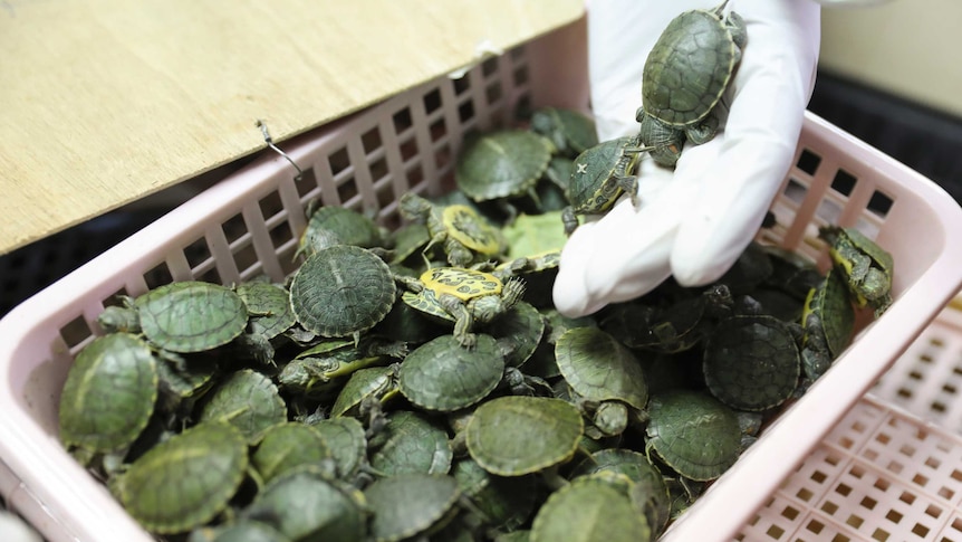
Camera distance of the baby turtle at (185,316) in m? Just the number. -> 0.343
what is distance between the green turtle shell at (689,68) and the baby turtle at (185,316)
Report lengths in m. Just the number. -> 0.185
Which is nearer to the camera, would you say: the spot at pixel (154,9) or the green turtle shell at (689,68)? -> green turtle shell at (689,68)
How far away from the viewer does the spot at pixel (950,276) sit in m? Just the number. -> 0.349
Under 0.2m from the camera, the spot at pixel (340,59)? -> No
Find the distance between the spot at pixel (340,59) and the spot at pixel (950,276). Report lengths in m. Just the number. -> 0.247
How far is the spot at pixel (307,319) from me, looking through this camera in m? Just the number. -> 0.368
